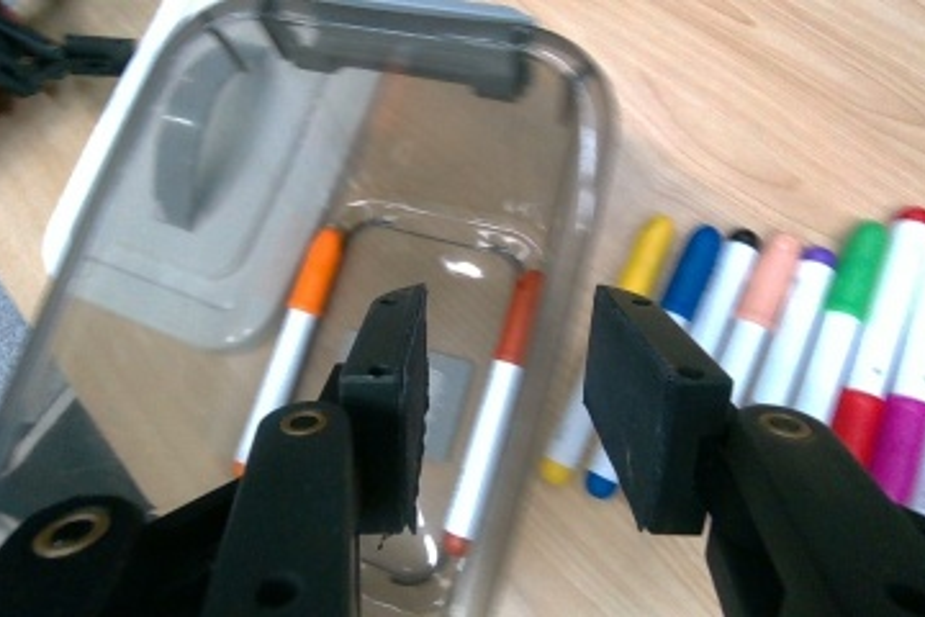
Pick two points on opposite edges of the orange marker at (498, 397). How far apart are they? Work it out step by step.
True size ~ 13.7 cm
Edge pixels: (453, 553), (536, 272)
Apparent size = sqrt((536 - 453)**2 + (553 - 272)**2) = 293 px
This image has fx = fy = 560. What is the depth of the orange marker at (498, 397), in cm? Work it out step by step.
Distance from the camera = focal length * true size / apparent size = 560 * 13.7 / 293 = 26.2 cm
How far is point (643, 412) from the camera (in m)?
0.08
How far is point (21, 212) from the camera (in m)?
0.36
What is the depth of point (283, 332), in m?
0.29
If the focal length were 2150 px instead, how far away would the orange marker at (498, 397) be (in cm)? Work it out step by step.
Distance from the camera = focal length * true size / apparent size = 2150 * 13.7 / 293 = 100.5 cm
